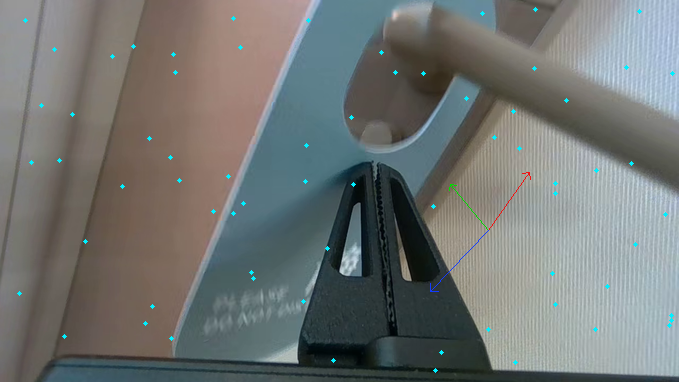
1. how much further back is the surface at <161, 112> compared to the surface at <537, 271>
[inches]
Approx. 9.0 in
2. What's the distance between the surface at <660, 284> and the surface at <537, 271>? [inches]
Approx. 1.6 in
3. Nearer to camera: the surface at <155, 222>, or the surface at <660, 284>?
The surface at <660, 284>
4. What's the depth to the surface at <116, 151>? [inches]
Approx. 17.4 in
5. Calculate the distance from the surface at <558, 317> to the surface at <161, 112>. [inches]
Approx. 15.7 in
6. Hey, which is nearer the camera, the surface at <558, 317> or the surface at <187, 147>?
The surface at <558, 317>
